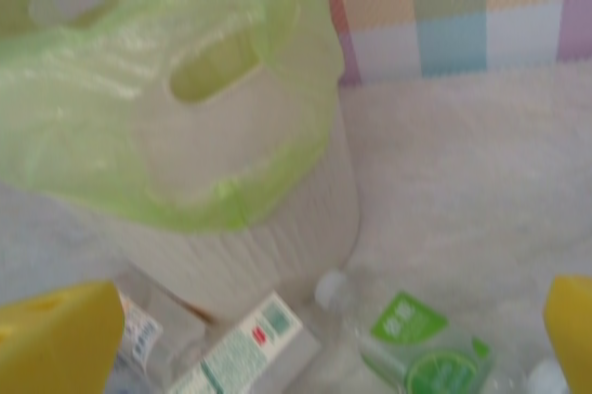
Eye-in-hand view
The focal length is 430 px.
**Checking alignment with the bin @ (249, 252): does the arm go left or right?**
left

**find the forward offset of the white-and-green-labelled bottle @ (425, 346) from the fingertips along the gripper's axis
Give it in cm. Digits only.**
12.6

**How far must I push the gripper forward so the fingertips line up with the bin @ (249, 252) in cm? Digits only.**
17.0

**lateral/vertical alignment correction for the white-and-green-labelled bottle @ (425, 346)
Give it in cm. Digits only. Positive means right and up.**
[6.6, -17.8]

